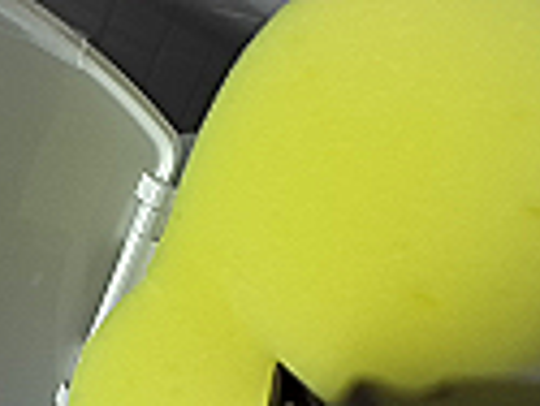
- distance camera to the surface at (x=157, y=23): 53.5 centimeters
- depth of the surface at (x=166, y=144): 28.3 centimeters
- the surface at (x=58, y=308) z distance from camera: 28.4 centimeters
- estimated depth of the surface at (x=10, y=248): 25.1 centimeters
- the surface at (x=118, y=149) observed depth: 27.1 centimeters
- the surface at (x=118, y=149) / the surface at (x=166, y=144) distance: 3.5 centimeters
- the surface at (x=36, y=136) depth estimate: 23.8 centimeters
